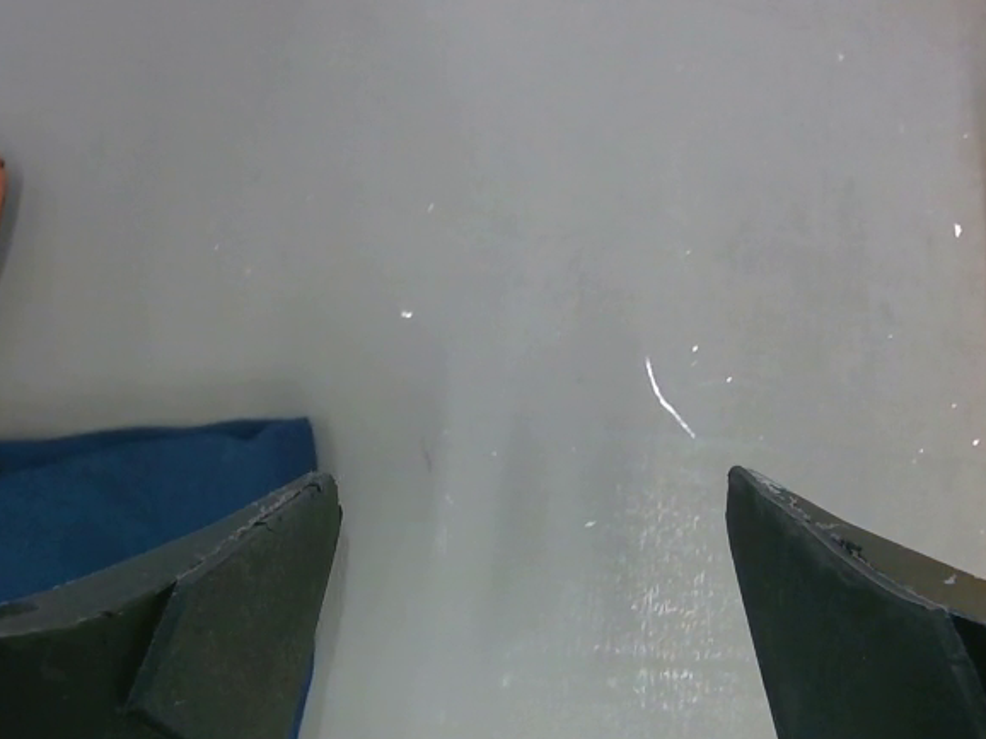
Determine the left-right offset of the blue cloth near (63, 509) from the fingertips.
left by 16.3 centimeters
Forward gap along the gripper's axis between gripper tips and the blue cloth?
3.6 centimeters
